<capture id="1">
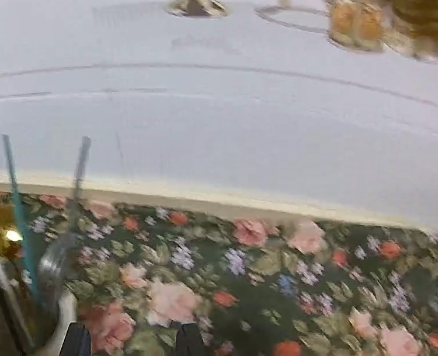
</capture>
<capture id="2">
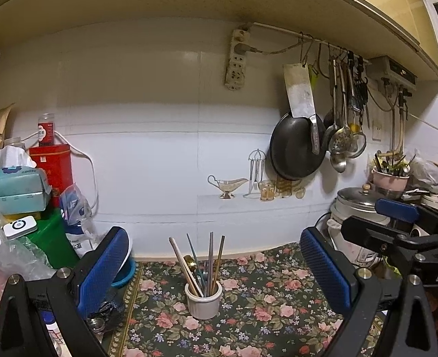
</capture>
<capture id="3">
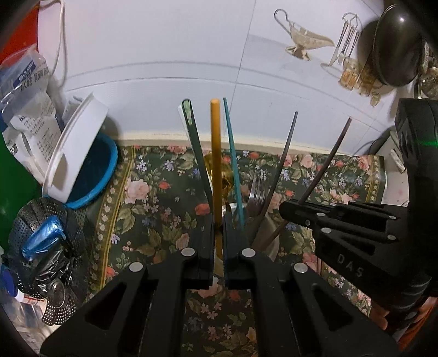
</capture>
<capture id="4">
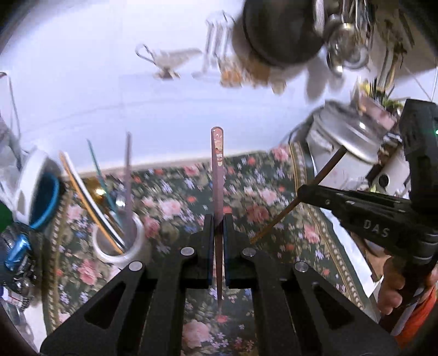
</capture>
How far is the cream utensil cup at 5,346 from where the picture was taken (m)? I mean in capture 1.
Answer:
Its depth is about 0.244 metres.
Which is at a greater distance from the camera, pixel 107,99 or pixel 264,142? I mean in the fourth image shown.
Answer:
Probably pixel 264,142.
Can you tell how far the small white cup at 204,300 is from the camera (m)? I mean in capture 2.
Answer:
Somewhere near 0.434 metres.
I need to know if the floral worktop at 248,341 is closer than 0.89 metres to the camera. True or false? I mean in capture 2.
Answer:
true
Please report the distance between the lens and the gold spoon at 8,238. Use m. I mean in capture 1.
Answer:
Roughly 0.259 metres.
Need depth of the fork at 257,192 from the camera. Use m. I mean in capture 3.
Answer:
Roughly 0.202 metres.
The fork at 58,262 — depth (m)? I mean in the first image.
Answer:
It's 0.259 metres away.
